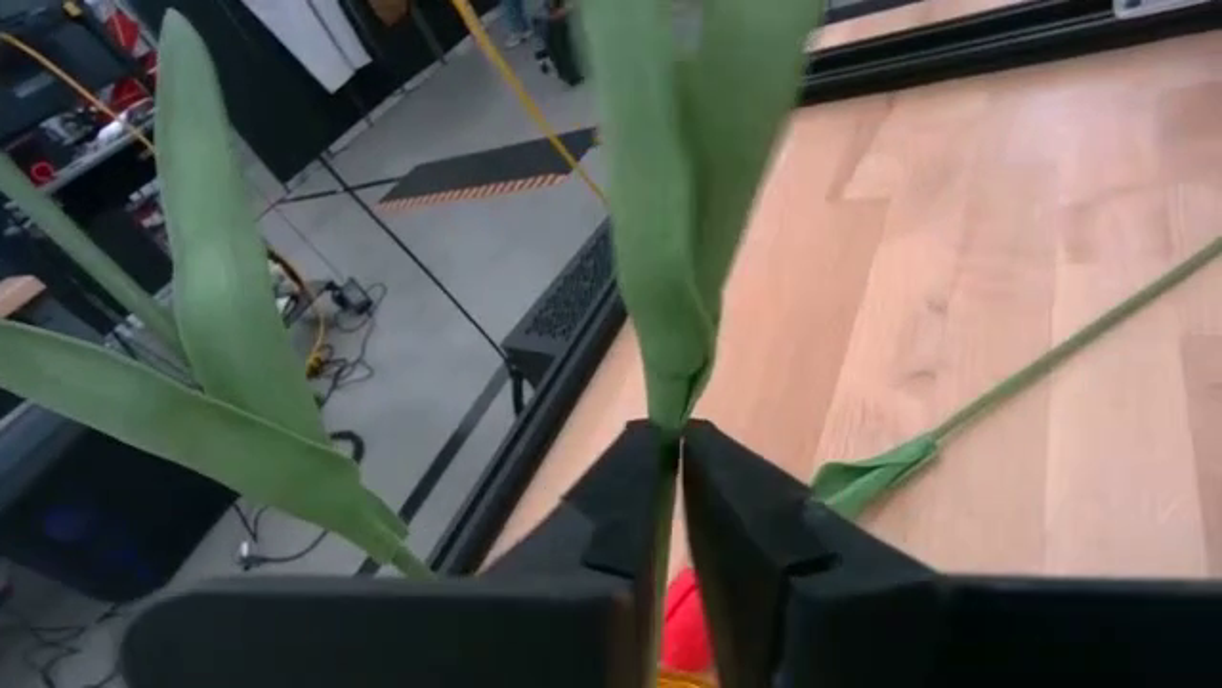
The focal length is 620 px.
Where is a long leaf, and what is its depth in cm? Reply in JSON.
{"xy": [104, 390], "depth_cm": 11.0}
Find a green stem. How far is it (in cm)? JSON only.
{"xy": [1024, 379], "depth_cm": 28.6}
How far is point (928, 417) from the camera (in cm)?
29.3
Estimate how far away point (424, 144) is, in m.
4.093
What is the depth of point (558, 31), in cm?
347.1
